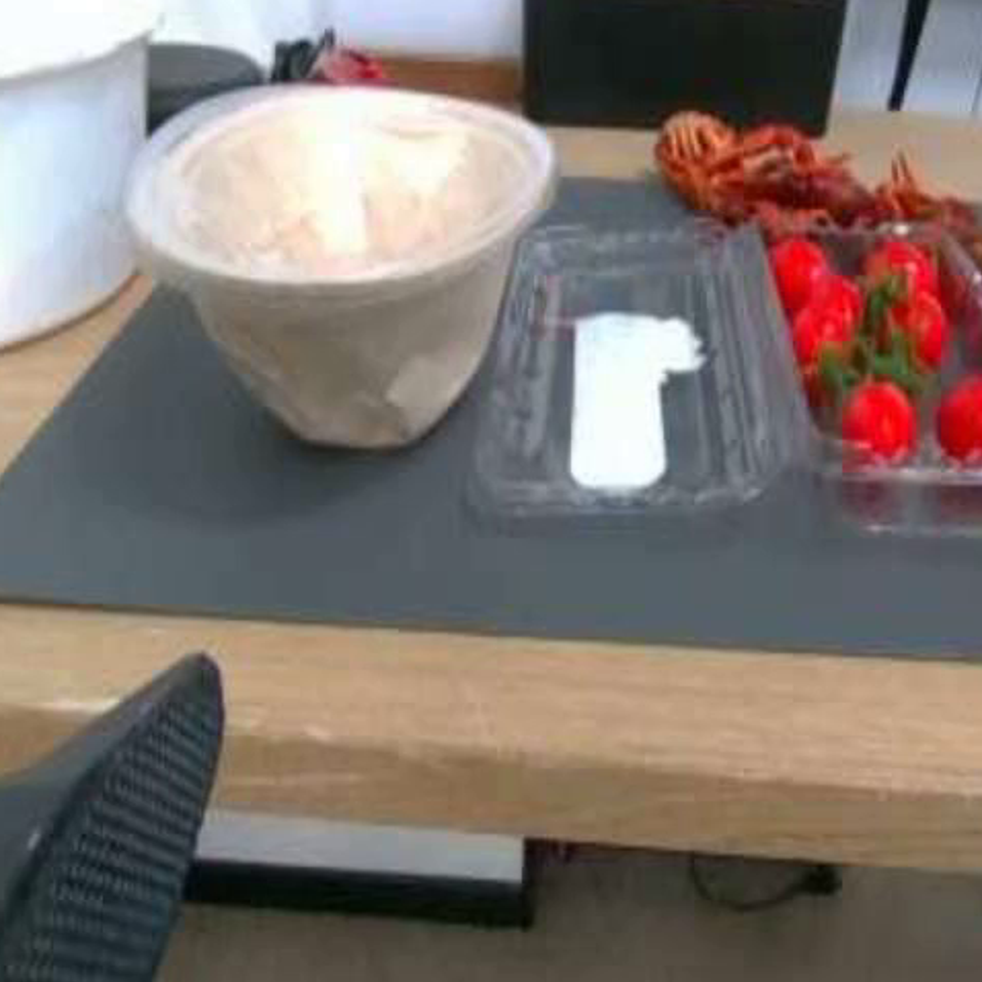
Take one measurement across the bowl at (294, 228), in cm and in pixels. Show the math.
Actual span ≈ 12.9 cm
Opposite edges: (135, 163), (496, 312)
Span in the image = √((496 - 135)² + (312 - 163)²) = 391 px
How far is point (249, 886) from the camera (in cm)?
120.9
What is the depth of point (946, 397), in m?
0.355
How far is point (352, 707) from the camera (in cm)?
26.3
